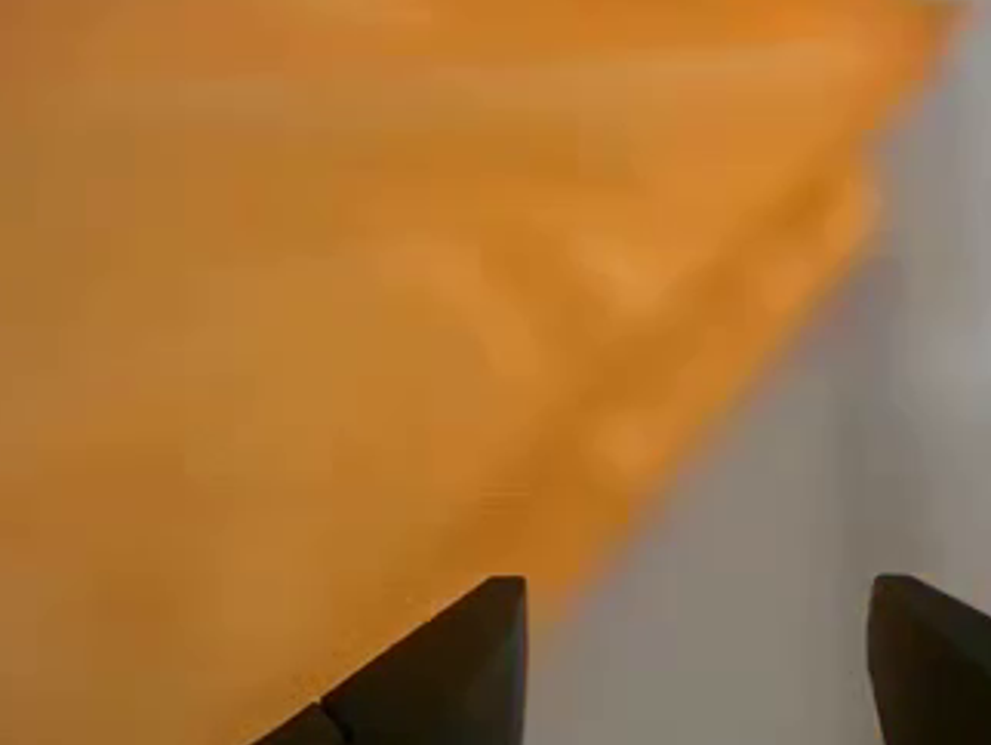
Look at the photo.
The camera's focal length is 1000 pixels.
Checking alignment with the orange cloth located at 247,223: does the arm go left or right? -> left
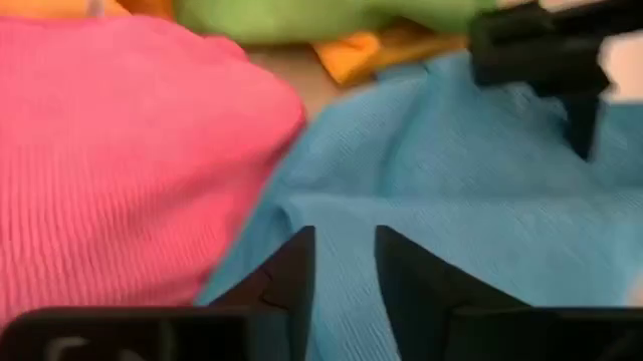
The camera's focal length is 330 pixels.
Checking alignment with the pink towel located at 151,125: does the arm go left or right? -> left
